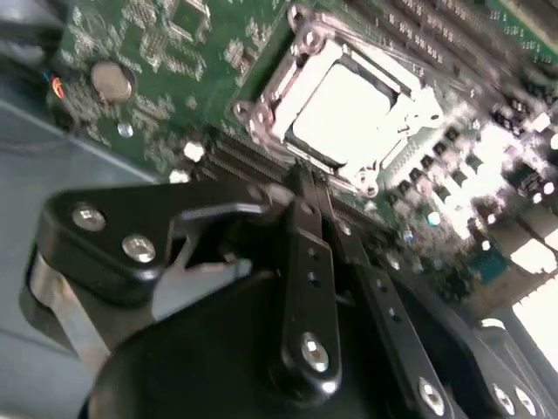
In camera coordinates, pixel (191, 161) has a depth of 0.194 m.
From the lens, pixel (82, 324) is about 0.067 m away.
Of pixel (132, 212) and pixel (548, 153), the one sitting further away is pixel (548, 153).
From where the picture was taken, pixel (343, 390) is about 0.066 m away.
